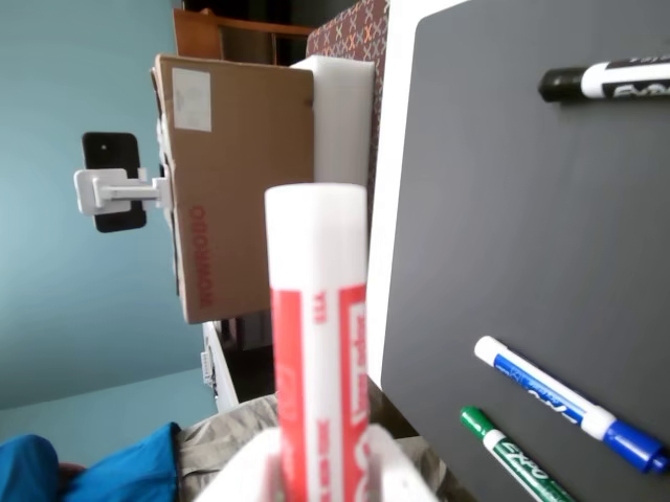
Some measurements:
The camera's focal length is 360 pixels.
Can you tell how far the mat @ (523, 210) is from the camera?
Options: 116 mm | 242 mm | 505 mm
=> 242 mm
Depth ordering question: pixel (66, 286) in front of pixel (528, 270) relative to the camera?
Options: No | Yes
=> No
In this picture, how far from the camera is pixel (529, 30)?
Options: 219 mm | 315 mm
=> 219 mm
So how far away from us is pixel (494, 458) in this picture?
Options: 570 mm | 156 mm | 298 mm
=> 298 mm
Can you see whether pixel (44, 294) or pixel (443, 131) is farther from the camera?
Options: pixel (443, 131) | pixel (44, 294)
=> pixel (44, 294)
